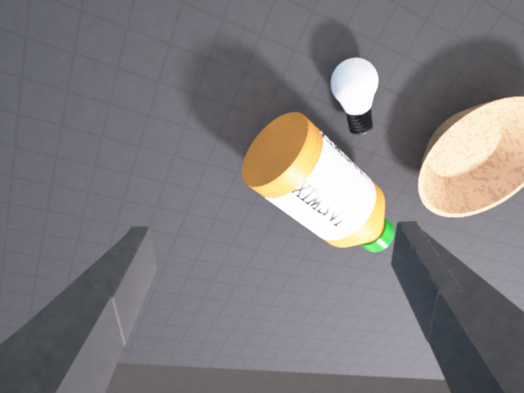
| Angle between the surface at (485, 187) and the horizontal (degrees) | 54 |
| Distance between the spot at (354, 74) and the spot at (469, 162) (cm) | 15.3 |
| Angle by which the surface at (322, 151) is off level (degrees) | 55 |
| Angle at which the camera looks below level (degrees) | 51 |
